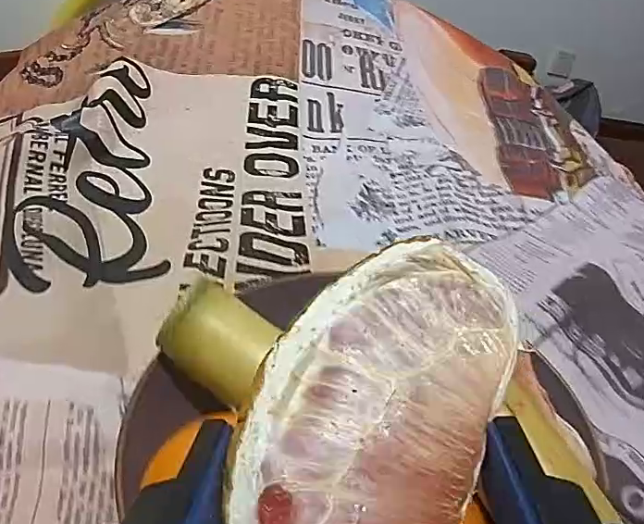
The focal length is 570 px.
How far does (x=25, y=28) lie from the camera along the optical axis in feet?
4.003

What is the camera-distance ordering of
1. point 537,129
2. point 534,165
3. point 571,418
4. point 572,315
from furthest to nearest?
point 537,129
point 534,165
point 572,315
point 571,418

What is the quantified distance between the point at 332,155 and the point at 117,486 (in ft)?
1.023

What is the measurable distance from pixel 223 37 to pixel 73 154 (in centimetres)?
20.7

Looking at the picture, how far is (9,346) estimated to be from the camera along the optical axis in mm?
220

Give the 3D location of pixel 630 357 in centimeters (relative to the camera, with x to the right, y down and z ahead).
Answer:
(16.9, 5.2, 27.6)

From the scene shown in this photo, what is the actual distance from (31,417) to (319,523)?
0.156m

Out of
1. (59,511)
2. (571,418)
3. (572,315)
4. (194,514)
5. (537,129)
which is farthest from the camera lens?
(537,129)

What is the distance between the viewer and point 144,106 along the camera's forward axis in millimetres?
433

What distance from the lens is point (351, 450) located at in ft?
0.337

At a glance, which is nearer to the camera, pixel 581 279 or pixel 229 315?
pixel 229 315

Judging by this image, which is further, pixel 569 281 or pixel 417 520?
pixel 569 281

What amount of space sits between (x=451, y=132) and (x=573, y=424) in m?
0.313

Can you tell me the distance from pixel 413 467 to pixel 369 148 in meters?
0.369

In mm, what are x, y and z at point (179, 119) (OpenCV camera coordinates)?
(-113, -112, 432)

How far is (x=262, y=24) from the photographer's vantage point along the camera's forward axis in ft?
1.706

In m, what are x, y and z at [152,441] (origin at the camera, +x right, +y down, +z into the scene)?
(-0.063, 0.065, 0.196)

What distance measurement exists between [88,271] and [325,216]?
0.498 ft

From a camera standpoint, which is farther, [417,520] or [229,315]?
[229,315]

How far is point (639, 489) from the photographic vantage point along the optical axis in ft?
0.696

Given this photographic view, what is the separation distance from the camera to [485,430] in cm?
11.0

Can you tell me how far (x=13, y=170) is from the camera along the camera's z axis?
330 millimetres

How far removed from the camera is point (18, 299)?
0.807ft
